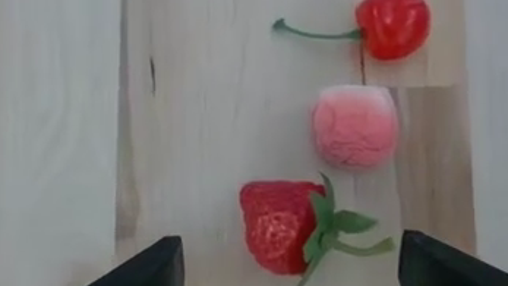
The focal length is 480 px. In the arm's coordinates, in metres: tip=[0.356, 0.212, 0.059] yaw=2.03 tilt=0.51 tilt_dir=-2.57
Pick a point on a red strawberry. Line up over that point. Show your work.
Red strawberry: pixel (283, 226)
Going straight down, the gripper lands at: (286, 253)
Error right in the picture ≈ -0.001 m
Error up in the picture ≈ 0.008 m
Picture right, in the arm's axes = (cos(yaw), sin(yaw)) = (cos(2.03), sin(2.03)) = (-0.443, 0.896)
Picture up, in the arm's axes = (-sin(yaw), cos(yaw)) = (-0.896, -0.443)
Move = error right × picture right + error up × picture up = -0.001 × (-0.443, 0.896) + 0.008 × (-0.896, -0.443) = (-0.007, -0.004) m
Target = tip + move = (0.356, 0.212) + (-0.007, -0.004) = (0.349, 0.208) m
Length of the move = √((-0.007)² + (-0.004)²) = 0.008 m
Lined up already (within 0.02 m)? 0.008 < 0.02, so yes
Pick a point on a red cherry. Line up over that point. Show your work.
Red cherry: pixel (394, 24)
Going straight down, the gripper lands at: (286, 253)
Error right in the picture ≈ 0.038 m
Error up in the picture ≈ 0.076 m
Picture right, in the arm's axes = (cos(yaw), sin(yaw)) = (cos(2.03), sin(2.03)) = (-0.443, 0.896)
Picture up, in the arm's axes = (-sin(yaw), cos(yaw)) = (-0.896, -0.443)
Move = error right × picture right + error up × picture up = 0.038 × (-0.443, 0.896) + 0.076 × (-0.896, -0.443) = (-0.085, 0.000) m
Target = tip + move = (0.356, 0.212) + (-0.085, 0.000) = (0.271, 0.212) m
Length of the move = √((-0.085)² + 0.000²) = 0.085 m
Lined up already (within 0.02 m)? 0.085 ≥ 0.02, so no
